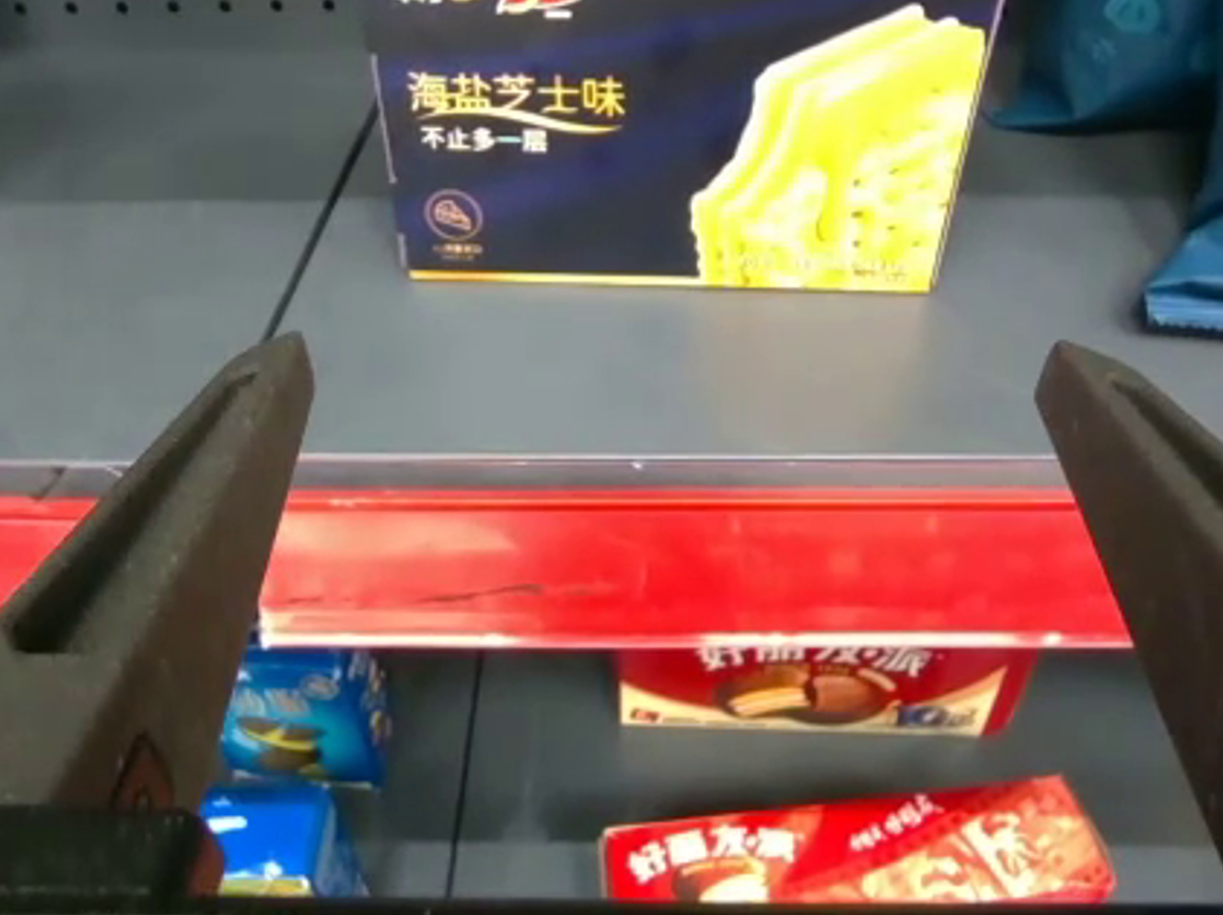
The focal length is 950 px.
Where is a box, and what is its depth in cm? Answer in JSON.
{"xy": [692, 94], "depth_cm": 28.4}
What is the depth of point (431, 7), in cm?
26.3
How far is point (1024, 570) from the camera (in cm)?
24.7
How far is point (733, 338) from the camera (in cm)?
29.5
